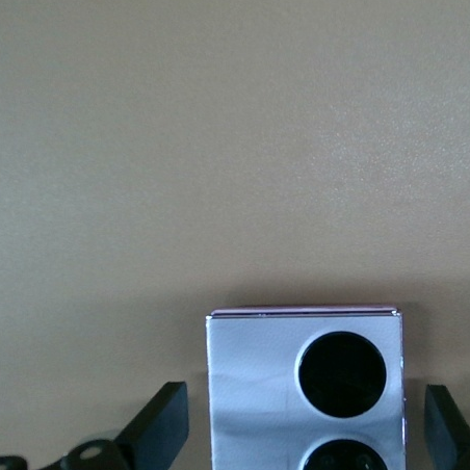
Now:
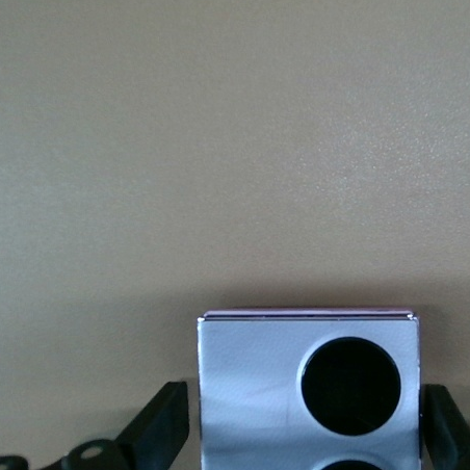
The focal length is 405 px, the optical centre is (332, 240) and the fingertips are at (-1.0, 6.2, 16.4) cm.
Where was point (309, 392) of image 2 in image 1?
[306, 380]
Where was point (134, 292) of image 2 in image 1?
[148, 294]
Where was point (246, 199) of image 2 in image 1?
[247, 208]
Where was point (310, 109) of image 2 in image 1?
[303, 127]
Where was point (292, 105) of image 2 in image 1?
[288, 124]
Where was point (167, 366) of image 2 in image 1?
[179, 359]
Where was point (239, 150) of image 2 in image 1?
[240, 165]
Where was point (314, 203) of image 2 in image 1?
[308, 212]
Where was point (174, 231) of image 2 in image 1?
[182, 238]
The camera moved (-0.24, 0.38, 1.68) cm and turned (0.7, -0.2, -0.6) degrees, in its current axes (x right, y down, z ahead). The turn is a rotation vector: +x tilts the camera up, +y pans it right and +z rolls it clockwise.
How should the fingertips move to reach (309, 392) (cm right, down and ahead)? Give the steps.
Same point in image 1: (306, 380)
Lens distortion: small
Corrected for the turn = (306, 380) rotated by (-0.7, 0.2, 0.6) degrees = (306, 385)
Disparity in y = 385 − 392 = -7 px, too small to triangulate
Depth by eye ≈ 13.0 cm
Right of the camera = (x − centre x) × depth / focal length = (309 − 332) × 13.0 / 405 = -0.7 cm
Down from the camera = (y − centre y) × depth / focal length = (392 − 240) × 13.0 / 405 = 4.9 cm
Offset = (right, down, depth) − fingertips = (-0.7, 4.9, 13.0) − (-1.0, 6.2, 16.4) = (0.3, -1.3, -3.4) cm
Between the fingers? maybe
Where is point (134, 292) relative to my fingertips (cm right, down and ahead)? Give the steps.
Same point in image 1: (148, 294)
Lens distortion: small
Corrected for the turn = (148, 294) rotated by (-0.7, 0.2, 0.6) degrees = (149, 297)
Disparity in x = 149 − 134 = 15 px
Pixels from centre = 149 − 332 = -183 px
Depth = (focal length × move right − pixels from centre × move ahead) / disparity = (405 × (-0.24) − (-183) × 1.68) / 15 = (-97.2 − (-307.44)) / 15 = 210.24 / 15 = 14.0 cm
Right of the camera = (x − centre x) × depth / focal length = (134 − 332) × 14.0 / 405 = -6.8 cm
Down from the camera = (y − centre y) × depth / focal length = (292 − 240) × 14.0 / 405 = 1.8 cm
Offset = (right, down, depth) − fingertips = (-6.8, 1.8, 14.0) − (-1.0, 6.2, 16.4) = (-5.8, -4.4, -2.4) cm
Between the fingers? no
